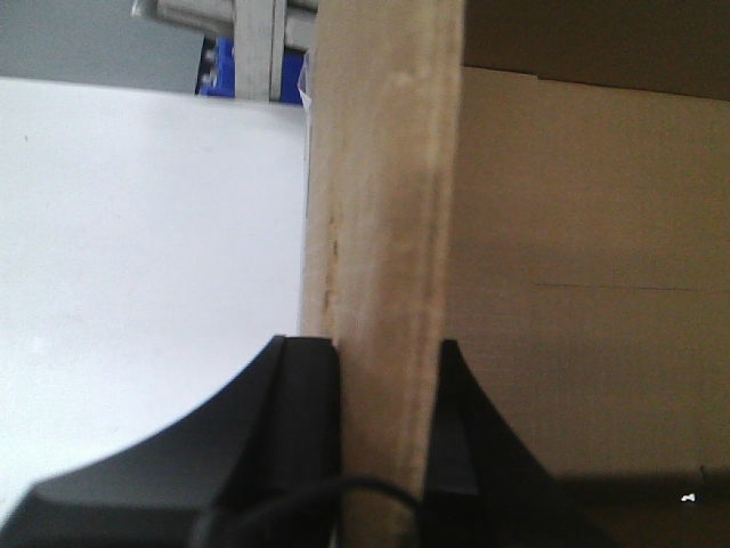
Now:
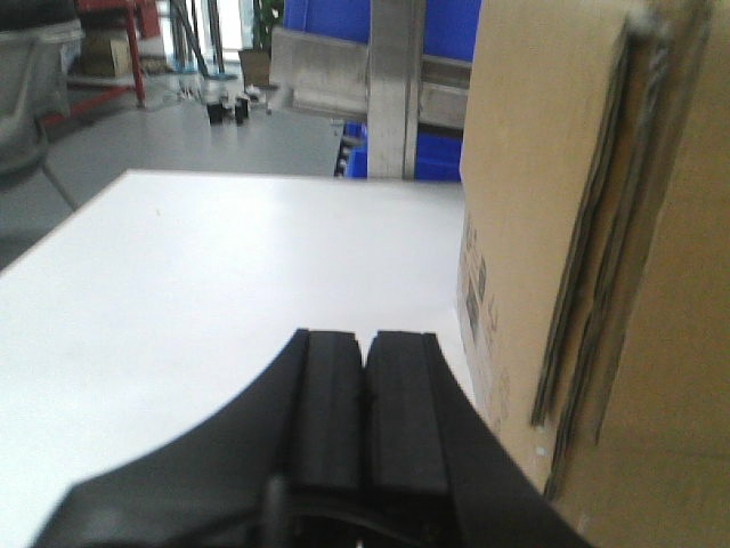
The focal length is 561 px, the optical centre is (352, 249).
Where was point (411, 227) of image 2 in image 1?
[273, 164]
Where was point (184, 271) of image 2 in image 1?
[65, 212]
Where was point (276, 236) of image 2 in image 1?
[150, 171]
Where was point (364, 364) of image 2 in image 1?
on the gripper
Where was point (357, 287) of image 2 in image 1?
[225, 232]
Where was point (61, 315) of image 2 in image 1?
out of view
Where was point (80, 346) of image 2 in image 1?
out of view
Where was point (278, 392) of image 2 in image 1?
on the gripper
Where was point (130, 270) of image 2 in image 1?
[12, 210]
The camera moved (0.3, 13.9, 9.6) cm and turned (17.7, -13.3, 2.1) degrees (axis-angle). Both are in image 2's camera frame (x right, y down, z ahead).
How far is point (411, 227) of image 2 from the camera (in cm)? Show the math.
Same point in image 1: (273, 164)
Lens distortion: small
With the camera's turn undone = (273, 164) rotated by (-17.7, 13.3, -2.1) degrees = (405, 340)
Disparity in y = 340 − 227 = 113 px
Pixels from centre = 340 − 249 = 91 px
Depth = (focal length × move down − pixels from centre × move ahead) ÷ disparity = (561 × 13.9 − 91 × 9.6) ÷ 113 = (7797.9 − 873.6) ÷ 113 = 6924.3 ÷ 113 = 61.3 cm
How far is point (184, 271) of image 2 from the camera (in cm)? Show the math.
Same point in image 1: (65, 212)
Lens distortion: small
With the camera's turn undone = (65, 212) rotated by (-17.7, 13.3, -2.1) degrees = (211, 392)
Disparity in y = 392 − 271 = 121 px
Pixels from centre = 392 − 249 = 143 px
Depth = (focal length × move down − pixels from centre × move ahead) ÷ disparity = (561 × 13.9 − 143 × 9.6) ÷ 121 = (7797.9 − 1372.8) ÷ 121 = 6425.1 ÷ 121 = 53.1 cm
